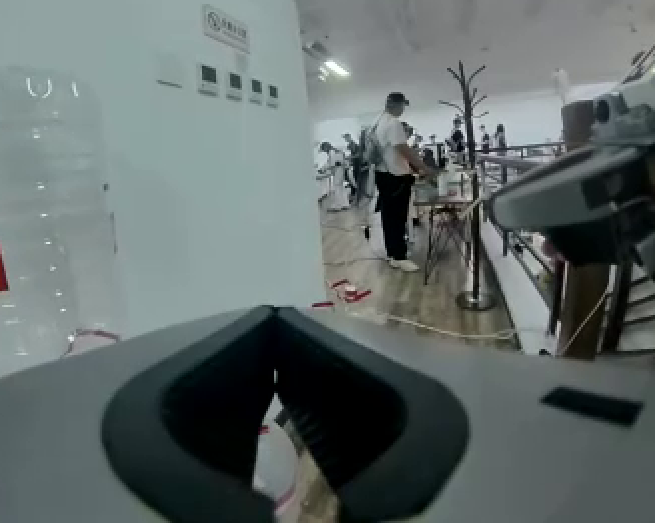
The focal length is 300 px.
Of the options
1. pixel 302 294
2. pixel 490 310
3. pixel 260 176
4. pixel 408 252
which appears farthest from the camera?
pixel 408 252

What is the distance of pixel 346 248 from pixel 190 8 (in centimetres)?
335.2

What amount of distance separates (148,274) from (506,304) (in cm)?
232.1

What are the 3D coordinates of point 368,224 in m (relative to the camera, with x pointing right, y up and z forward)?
(0.574, 0.498, 4.263)

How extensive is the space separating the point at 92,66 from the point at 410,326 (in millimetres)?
2232

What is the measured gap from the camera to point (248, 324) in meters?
0.102

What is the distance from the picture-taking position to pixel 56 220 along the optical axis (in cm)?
25.8

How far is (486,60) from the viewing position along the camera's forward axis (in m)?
3.917

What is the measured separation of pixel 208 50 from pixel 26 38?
560 millimetres

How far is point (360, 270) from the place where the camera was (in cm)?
323.5

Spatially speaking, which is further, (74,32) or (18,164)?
(74,32)

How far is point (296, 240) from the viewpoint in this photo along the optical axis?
1398 mm

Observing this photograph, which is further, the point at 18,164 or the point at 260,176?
the point at 260,176

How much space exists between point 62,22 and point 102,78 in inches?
5.88

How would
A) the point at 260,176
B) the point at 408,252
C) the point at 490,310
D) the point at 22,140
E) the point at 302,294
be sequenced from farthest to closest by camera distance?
the point at 408,252, the point at 490,310, the point at 302,294, the point at 260,176, the point at 22,140

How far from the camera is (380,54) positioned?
13.603 feet

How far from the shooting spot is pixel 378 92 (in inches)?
174.49

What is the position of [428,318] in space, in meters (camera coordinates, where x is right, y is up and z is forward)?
(0.719, -0.421, 2.263)

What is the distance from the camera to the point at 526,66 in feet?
12.505

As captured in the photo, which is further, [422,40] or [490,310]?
[422,40]

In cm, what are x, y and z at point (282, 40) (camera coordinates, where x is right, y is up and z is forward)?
(-17.6, 102.2, 114.3)

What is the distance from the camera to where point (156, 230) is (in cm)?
66.3

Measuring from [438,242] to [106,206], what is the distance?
3.617 metres
